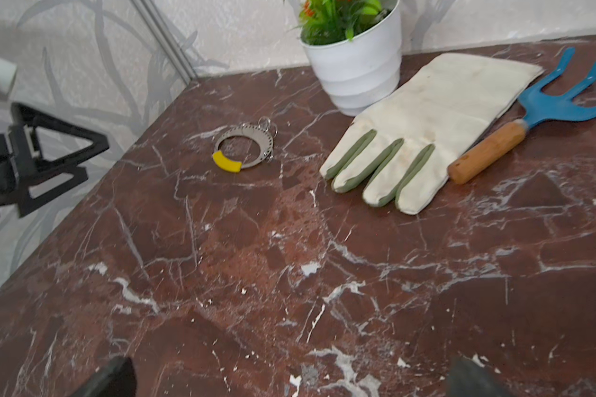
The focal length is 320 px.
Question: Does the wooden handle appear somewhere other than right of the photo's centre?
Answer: No.

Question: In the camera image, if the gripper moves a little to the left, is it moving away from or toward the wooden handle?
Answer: Away from.

